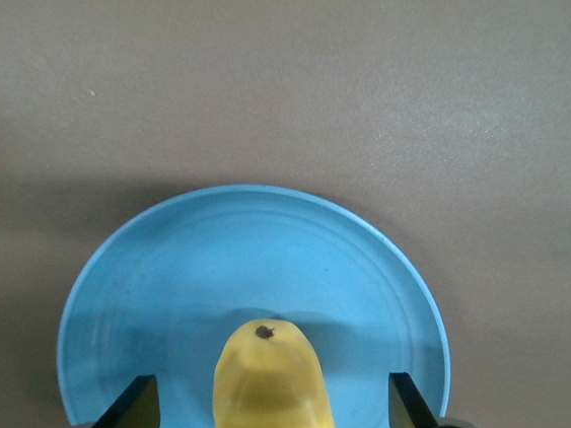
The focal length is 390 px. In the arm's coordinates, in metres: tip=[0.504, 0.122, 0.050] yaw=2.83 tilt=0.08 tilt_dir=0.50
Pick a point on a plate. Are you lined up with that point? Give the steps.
Plate: pixel (220, 258)
Spot straight below the gripper: (274, 387)
Offset right in the image ≈ -0.032 m
Offset up in the image ≈ 0.046 m
Image right, in the arm's axes = (cos(yaw), sin(yaw)) = (cos(2.83), sin(2.83)) = (-0.952, 0.307)
Image up, in the arm's axes = (-sin(yaw), cos(yaw)) = (-0.307, -0.952)
Move = offset right · image right + offset up · image up = -0.032 · (-0.952, 0.307) + 0.046 · (-0.307, -0.952) = (0.016, -0.054) m
New position = tip + move = (0.504, 0.122) + (0.016, -0.054) = (0.520, 0.068) m
Length of the move = √(0.016² + (-0.054)²) = 0.056 m
Lined up (within 0.02 m)? 0.056 ≥ 0.02, so no
